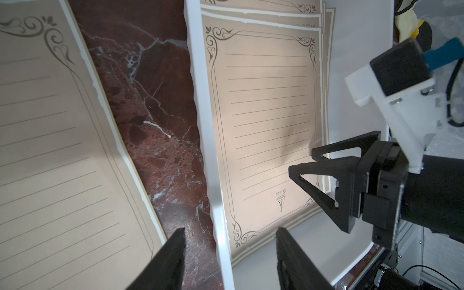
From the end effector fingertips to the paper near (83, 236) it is 13 cm.
